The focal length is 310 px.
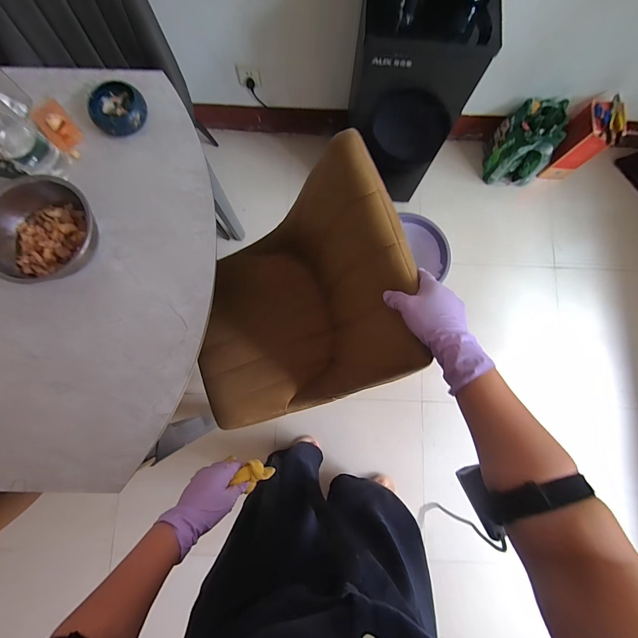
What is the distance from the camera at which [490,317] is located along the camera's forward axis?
5.594 ft

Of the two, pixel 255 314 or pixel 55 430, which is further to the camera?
pixel 255 314

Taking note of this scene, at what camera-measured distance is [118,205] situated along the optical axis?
0.617 meters

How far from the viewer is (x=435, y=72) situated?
1256 mm

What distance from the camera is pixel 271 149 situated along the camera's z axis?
153.9cm

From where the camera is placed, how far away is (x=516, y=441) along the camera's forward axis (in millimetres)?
302

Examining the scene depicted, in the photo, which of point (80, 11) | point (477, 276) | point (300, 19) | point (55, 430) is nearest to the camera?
point (55, 430)

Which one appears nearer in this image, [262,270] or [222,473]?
[222,473]

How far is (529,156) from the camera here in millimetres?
1291

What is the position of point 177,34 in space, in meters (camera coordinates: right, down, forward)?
(-0.460, -0.923, 1.010)

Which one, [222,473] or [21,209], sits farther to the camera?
[21,209]

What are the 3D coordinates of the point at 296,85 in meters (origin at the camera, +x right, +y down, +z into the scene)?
(-0.088, -0.920, 1.228)

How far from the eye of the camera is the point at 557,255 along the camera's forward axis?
138.9 cm

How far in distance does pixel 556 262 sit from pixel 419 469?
108.9 centimetres

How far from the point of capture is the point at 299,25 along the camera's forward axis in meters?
1.084

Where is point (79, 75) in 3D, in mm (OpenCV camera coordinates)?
(-492, -501, 640)

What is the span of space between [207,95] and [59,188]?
2.907 feet

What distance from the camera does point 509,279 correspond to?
159.0 centimetres

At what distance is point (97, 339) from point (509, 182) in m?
1.685

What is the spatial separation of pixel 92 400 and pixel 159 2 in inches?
45.63

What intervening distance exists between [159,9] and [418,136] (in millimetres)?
1060

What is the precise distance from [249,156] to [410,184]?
799 millimetres

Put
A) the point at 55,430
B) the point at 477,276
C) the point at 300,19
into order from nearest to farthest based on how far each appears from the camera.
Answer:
the point at 55,430, the point at 300,19, the point at 477,276
